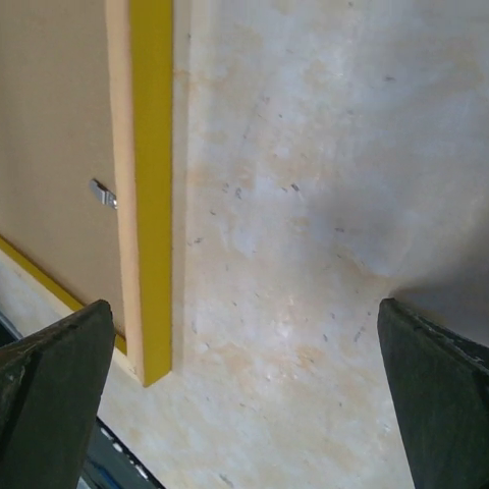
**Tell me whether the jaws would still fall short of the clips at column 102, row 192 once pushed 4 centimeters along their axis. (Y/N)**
Y

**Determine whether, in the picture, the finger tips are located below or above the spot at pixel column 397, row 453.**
In the picture, the finger tips are above the spot at pixel column 397, row 453.

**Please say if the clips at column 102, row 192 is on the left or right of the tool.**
Easy: left.

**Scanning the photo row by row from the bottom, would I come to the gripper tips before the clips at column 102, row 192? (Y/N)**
Y.

